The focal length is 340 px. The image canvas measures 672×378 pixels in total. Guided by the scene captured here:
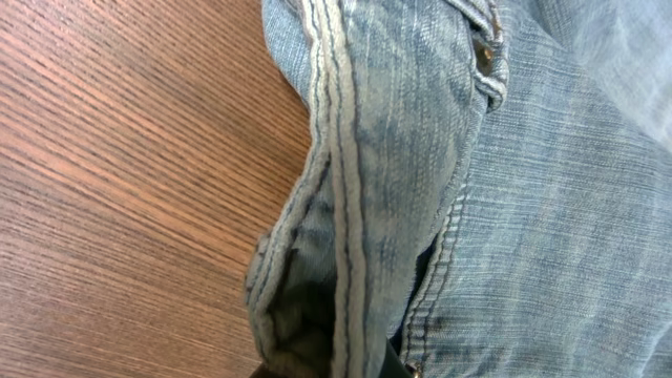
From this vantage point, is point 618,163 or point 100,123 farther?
point 618,163

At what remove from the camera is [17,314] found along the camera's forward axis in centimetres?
12.4

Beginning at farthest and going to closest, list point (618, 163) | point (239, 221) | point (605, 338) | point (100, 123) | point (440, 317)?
point (605, 338)
point (618, 163)
point (440, 317)
point (239, 221)
point (100, 123)

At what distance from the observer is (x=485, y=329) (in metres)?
0.20

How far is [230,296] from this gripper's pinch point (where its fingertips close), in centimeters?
7.0

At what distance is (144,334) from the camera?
13.9 centimetres

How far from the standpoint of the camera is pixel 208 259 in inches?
5.58

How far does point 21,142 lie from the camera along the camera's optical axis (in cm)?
11.5

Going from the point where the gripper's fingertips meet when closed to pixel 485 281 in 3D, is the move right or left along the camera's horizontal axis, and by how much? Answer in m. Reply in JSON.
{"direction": "right", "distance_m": 0.087}

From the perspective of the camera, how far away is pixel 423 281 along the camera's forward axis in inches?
7.19

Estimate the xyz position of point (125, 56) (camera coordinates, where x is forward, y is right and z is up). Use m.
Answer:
(0.120, -0.075, 0.047)

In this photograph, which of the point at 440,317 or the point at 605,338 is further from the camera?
the point at 605,338

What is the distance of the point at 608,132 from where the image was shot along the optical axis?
0.683 feet

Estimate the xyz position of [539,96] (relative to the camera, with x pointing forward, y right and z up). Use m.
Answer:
(0.184, 0.111, 0.051)

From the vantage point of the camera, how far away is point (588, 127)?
20.2 cm

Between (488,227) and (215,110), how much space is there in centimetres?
15.3

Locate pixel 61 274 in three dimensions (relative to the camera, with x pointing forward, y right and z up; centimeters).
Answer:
(12.5, -10.2, -3.2)

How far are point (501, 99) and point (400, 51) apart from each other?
7.6 centimetres

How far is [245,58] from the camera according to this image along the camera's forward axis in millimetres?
132

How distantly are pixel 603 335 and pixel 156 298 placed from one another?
0.956ft

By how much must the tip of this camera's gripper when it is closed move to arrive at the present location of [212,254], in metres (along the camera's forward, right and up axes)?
(0.047, -0.051, 0.007)

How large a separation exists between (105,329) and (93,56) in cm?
10.3

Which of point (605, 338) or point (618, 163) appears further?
point (605, 338)

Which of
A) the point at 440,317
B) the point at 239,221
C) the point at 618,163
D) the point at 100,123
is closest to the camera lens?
the point at 100,123

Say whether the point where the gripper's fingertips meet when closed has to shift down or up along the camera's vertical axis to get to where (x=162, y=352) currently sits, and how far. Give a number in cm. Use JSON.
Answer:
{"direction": "down", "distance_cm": 3.5}

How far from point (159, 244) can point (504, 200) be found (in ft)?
0.57

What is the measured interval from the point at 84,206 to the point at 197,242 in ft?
0.14
